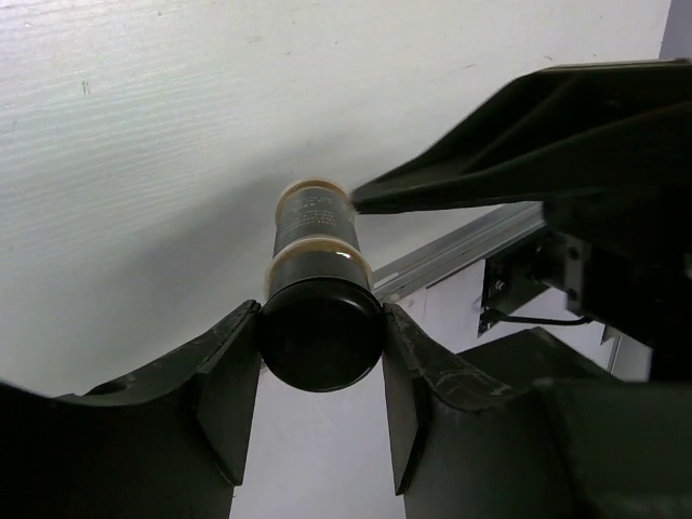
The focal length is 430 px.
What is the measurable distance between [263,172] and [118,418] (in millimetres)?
264

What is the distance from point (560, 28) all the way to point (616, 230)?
375mm

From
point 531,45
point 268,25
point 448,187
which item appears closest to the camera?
point 448,187

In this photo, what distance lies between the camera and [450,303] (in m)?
0.48

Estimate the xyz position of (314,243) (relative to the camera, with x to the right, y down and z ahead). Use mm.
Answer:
(-8, -7, 149)

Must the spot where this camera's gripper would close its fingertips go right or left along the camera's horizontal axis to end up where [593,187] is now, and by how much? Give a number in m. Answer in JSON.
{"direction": "right", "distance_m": 0.072}

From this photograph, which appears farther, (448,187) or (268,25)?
(268,25)

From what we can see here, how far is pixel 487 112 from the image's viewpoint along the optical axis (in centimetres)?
15.0

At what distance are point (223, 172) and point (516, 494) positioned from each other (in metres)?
0.28

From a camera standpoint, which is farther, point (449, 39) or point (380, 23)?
point (449, 39)

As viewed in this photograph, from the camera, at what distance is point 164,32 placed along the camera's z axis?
0.777 feet

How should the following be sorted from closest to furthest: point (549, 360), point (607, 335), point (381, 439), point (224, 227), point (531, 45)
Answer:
point (549, 360)
point (224, 227)
point (531, 45)
point (381, 439)
point (607, 335)

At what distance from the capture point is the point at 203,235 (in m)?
0.29

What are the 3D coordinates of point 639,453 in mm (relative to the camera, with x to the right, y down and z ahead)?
(22, 14, 30)

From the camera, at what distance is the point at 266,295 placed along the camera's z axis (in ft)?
0.48

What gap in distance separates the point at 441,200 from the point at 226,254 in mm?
216

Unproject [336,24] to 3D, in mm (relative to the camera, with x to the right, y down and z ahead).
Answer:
(-1, -165, 290)

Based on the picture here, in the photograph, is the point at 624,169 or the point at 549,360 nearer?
the point at 624,169

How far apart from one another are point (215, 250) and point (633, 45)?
1.764 feet

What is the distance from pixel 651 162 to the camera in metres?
0.10

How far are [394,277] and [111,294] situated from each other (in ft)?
0.81

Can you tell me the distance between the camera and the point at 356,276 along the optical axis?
13.9cm

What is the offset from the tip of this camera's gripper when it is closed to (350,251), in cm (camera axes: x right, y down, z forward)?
(1.0, -2.1, 0.2)

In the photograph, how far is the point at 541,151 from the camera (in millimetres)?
113

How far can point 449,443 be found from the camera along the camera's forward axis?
56 millimetres

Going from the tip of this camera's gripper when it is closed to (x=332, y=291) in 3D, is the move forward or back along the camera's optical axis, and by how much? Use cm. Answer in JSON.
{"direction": "back", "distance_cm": 2.5}

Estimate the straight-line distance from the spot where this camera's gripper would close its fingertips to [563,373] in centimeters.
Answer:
10.0
